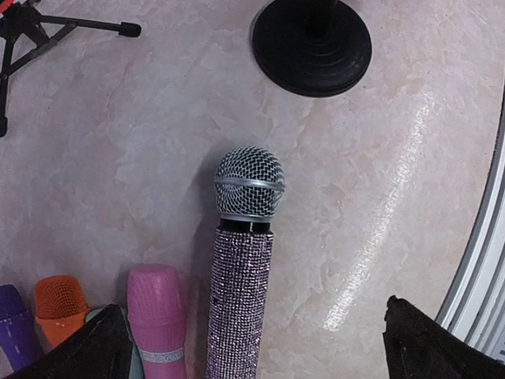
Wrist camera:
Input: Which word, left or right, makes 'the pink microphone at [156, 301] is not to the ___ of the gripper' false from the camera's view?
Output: Left
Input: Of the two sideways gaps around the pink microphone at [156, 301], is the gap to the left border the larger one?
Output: No
